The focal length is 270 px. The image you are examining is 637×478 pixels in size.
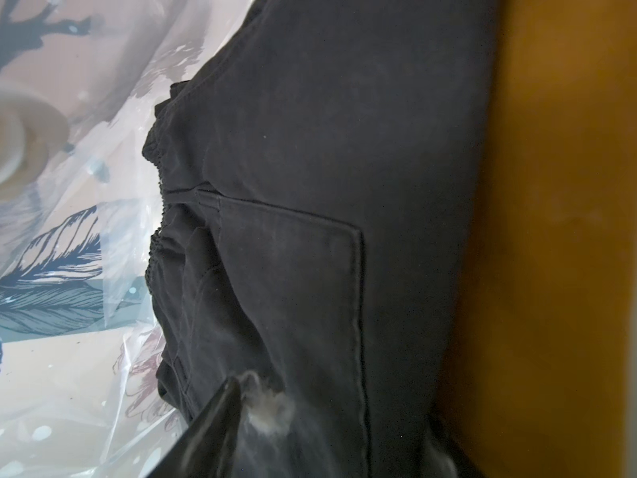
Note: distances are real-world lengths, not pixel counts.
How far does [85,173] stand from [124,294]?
0.190 metres

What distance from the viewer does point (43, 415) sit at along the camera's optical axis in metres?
0.414

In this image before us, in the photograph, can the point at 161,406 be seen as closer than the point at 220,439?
No

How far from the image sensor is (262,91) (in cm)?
9.4

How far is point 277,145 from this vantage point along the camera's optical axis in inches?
3.56

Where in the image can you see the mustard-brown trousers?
(548,249)

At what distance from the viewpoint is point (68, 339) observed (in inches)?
16.30

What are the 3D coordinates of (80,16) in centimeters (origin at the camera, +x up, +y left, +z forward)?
(28.4, 32.6, 35.3)

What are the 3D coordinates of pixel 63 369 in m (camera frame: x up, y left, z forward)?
(-0.195, 0.409, 0.418)

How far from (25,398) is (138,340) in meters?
0.156

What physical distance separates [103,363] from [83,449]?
0.481 feet

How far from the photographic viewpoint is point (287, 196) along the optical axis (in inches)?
3.50

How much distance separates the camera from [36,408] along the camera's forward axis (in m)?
0.407

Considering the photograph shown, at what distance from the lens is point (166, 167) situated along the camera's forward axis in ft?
0.638

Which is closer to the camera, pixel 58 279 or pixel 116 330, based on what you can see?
pixel 58 279

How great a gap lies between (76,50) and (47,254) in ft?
0.897

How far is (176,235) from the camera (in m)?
0.195

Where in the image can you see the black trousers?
[320, 206]
